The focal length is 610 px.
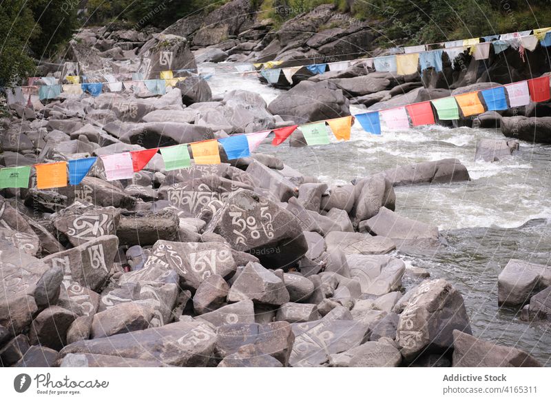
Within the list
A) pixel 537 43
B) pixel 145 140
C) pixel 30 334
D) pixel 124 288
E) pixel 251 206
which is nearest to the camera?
pixel 30 334

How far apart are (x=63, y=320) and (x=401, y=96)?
78.3 feet

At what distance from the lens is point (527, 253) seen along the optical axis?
12.2 meters

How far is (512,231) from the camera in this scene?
1341cm

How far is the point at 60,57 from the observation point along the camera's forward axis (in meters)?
34.2

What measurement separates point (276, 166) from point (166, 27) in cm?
3550

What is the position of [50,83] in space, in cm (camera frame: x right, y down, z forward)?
(-1002, -523, 2709)

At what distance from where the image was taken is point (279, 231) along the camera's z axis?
979cm

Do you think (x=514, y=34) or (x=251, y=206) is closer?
(x=251, y=206)

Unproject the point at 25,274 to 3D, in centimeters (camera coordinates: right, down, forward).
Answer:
(-296, 87, 718)

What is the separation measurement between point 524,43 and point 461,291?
14915mm

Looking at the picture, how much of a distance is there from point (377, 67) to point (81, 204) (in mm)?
16178

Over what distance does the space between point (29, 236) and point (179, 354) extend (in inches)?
133

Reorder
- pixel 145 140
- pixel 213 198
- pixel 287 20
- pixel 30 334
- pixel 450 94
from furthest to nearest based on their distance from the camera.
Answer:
pixel 287 20, pixel 450 94, pixel 145 140, pixel 213 198, pixel 30 334

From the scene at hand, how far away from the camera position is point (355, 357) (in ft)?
23.6

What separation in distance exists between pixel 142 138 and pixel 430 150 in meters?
9.59

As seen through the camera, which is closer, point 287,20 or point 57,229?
point 57,229

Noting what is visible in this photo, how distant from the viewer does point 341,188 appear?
14.5 meters

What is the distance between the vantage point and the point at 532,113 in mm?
23125

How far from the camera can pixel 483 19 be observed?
99.3ft

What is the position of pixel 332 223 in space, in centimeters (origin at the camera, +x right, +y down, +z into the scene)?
(122, 49, 1300)

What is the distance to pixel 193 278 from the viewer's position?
8.62 metres

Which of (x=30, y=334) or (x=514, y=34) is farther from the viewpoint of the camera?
(x=514, y=34)
